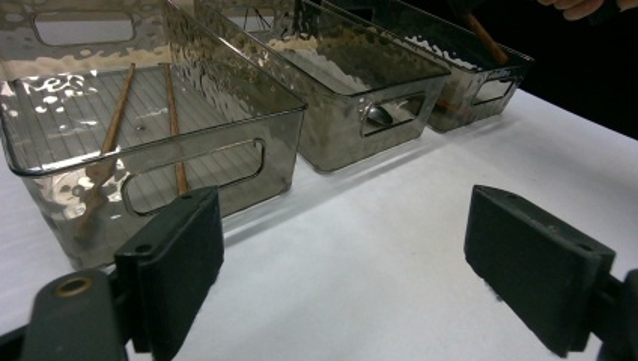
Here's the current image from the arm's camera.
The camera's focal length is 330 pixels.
Looking at this photo, what's the depth of point (345, 131)? Say it as you would aloud.
Answer:
Two hundred sixty-four millimetres.
What's the camera's distance to point (568, 340)? Say it as you would aloud.
Answer:
Sixty-eight millimetres.
Check whether the distance from the camera to point (17, 71) is below 200 millimetres. True or false?
Answer:
False.
Give me the depth of point (78, 145). Say it as you would aloud.
Answer:
Two hundred sixty millimetres.
